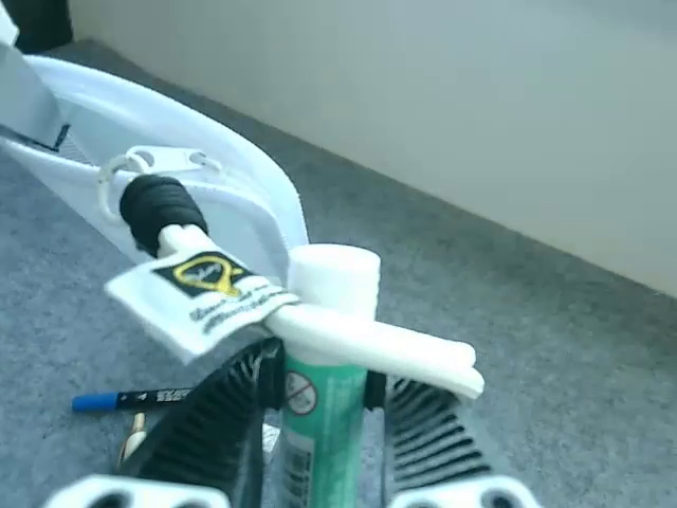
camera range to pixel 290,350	109 mm.
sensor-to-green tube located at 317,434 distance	112 mm.
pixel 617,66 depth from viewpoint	384 mm.
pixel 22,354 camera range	318 mm.
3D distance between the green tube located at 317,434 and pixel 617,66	401 mm.
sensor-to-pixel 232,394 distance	98 mm.
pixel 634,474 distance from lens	319 mm.
